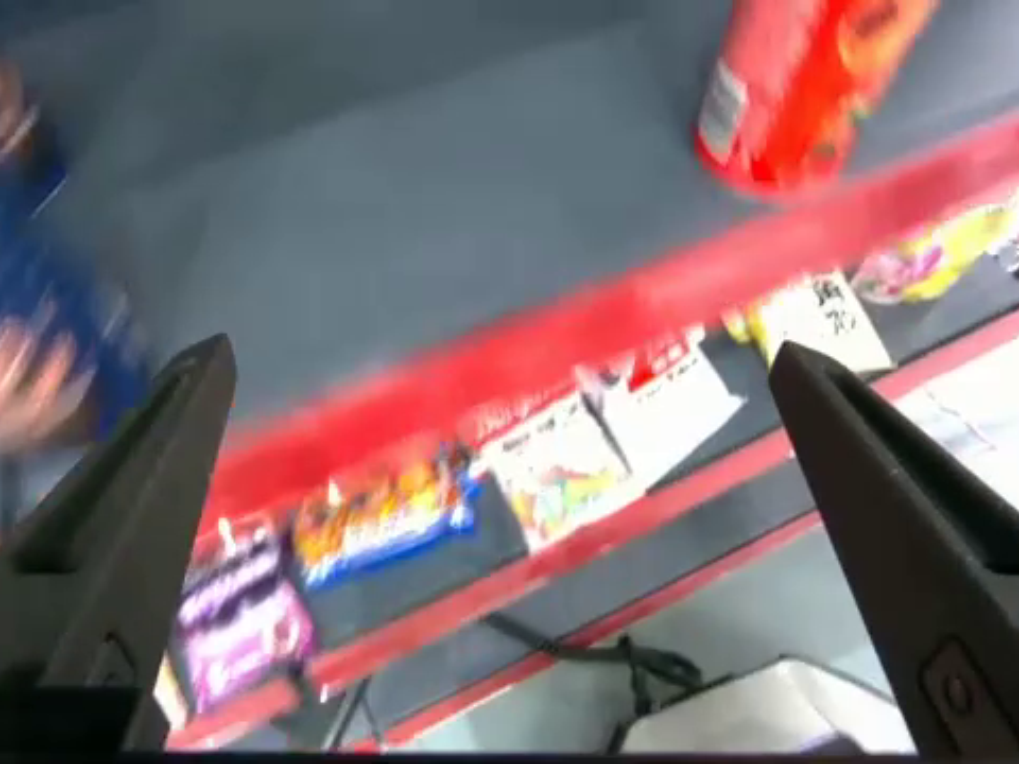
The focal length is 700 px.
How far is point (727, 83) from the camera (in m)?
0.282
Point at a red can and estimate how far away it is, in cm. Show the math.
Location: (812, 54)
Opposite edges: (719, 58), (871, 105)
Apparent span = sqrt((871 - 719)**2 + (105 - 58)**2) = 159 px
Actual span ~ 6.0 cm
Distance = focal length * actual span / apparent span = 700 * 6.0 / 159 = 26.4 cm
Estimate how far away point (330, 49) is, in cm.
36.4
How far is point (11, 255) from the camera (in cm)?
18.6
